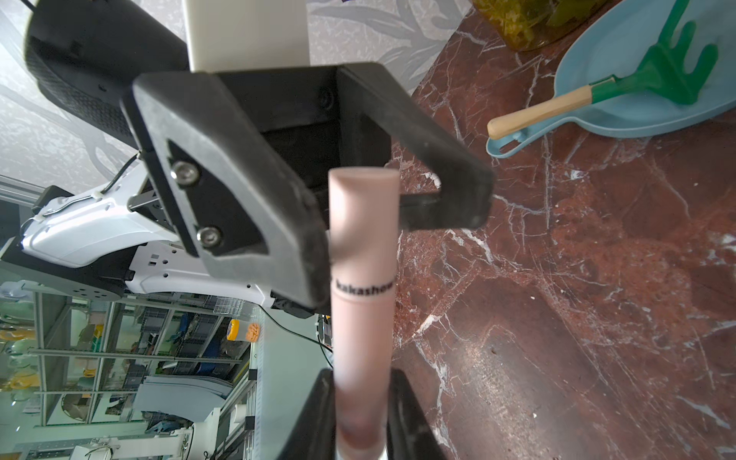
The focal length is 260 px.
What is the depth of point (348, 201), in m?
0.062
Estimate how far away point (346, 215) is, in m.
0.064
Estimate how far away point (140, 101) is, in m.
0.078
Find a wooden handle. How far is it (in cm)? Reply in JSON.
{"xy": [504, 125], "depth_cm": 28.0}
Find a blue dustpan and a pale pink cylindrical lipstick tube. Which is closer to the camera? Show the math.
Blue dustpan: pixel (607, 51), depth: about 26.8 cm
Pale pink cylindrical lipstick tube: pixel (364, 189), depth: about 6.0 cm
Compare the depths: 6.0 < 26.8
Closer to the camera: pale pink cylindrical lipstick tube
